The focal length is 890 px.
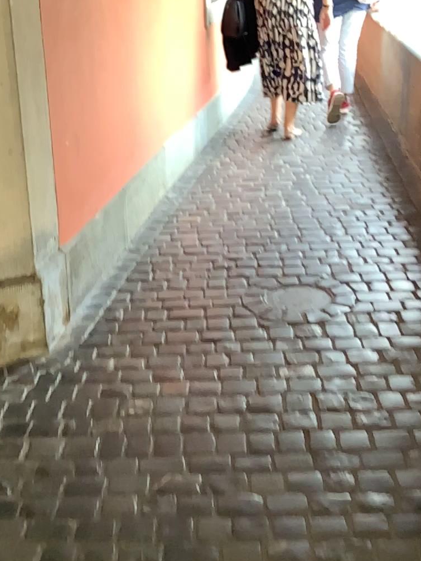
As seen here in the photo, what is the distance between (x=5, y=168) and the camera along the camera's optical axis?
9.63 feet

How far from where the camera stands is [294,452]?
8.42ft

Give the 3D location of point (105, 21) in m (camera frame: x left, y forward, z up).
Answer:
(0.43, 3.62, 1.07)

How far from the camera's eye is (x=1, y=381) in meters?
3.01

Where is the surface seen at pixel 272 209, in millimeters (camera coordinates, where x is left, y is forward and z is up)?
(-316, 4487, 356)

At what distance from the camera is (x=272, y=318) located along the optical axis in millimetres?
3352

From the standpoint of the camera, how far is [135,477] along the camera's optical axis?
8.20 ft

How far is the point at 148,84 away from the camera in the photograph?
4359 millimetres

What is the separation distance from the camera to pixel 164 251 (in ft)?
13.2

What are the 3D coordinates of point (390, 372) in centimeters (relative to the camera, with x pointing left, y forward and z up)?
(-58, 294, -30)

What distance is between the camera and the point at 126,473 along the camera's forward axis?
8.26 ft

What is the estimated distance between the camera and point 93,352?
10.5ft
